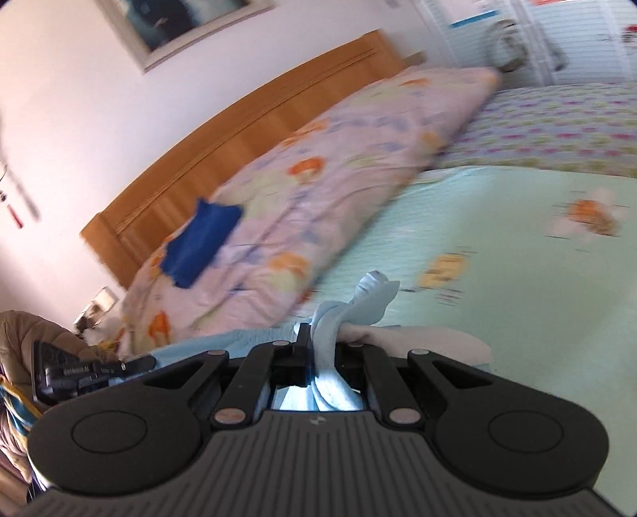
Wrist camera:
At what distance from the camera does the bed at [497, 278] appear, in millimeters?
416 mm
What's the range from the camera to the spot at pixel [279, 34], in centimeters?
121.5 cm
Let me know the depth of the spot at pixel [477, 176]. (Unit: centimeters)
64.6 cm
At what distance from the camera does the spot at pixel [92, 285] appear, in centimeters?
103.3 cm
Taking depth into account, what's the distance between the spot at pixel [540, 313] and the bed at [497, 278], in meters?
0.104 m
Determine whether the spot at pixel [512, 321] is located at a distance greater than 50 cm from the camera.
no
